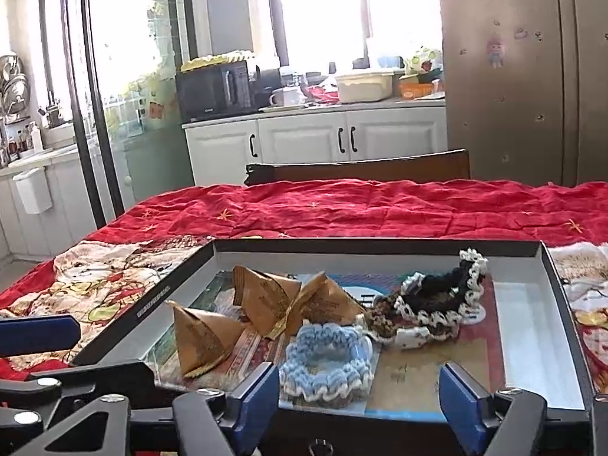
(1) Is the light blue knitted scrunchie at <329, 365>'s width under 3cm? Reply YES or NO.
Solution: NO.
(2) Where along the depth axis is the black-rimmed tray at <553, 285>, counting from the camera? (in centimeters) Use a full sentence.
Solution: The camera is separated from the black-rimmed tray at <553, 285> by 30.6cm.
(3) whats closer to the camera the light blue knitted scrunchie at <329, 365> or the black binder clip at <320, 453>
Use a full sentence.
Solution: Of the two, the light blue knitted scrunchie at <329, 365> and the black binder clip at <320, 453>, the one nearest the camera is the black binder clip.
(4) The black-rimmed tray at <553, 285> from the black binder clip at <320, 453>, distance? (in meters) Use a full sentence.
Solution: Taking depth into account, the black-rimmed tray at <553, 285> and the black binder clip at <320, 453> are 0.208m apart.
